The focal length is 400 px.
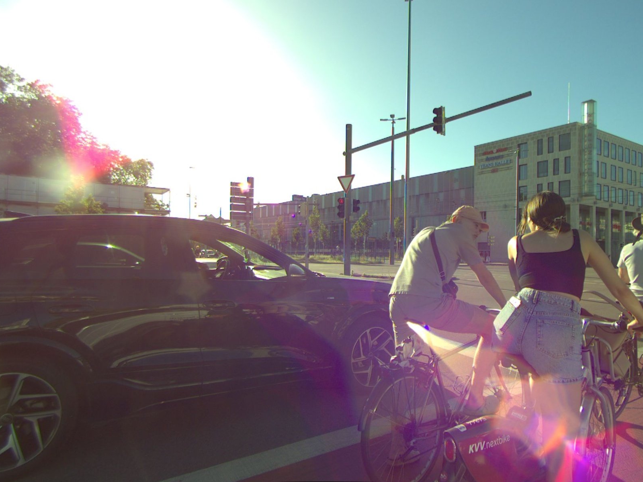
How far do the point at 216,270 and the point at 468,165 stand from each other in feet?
253

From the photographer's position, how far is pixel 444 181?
79148 millimetres

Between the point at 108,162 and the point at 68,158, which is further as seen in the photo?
the point at 108,162

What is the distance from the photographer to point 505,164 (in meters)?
68.4

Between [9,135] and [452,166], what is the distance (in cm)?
6931

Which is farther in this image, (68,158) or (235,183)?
(68,158)

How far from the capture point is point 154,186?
48540mm

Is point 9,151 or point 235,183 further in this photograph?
point 9,151

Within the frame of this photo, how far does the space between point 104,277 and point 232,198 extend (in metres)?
30.8

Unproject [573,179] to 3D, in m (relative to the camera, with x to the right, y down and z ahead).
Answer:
(38.33, -8.97, 59.50)

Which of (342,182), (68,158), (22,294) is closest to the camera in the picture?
(22,294)

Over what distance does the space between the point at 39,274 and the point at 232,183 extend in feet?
102

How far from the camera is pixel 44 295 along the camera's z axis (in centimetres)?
252

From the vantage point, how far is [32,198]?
131ft

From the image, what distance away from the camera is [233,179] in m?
32.9

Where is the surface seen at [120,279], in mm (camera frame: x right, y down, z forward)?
(-1463, 269, 2905)

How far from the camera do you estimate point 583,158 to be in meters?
58.9

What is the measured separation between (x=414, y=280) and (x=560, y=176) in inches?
2750

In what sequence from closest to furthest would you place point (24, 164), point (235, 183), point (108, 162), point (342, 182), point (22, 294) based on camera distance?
point (22, 294), point (342, 182), point (235, 183), point (24, 164), point (108, 162)

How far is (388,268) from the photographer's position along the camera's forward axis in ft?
8.49

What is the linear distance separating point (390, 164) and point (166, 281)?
39.3 meters

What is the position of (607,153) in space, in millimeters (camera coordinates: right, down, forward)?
(47902, -14051, 65333)

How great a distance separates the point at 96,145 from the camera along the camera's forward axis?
173ft
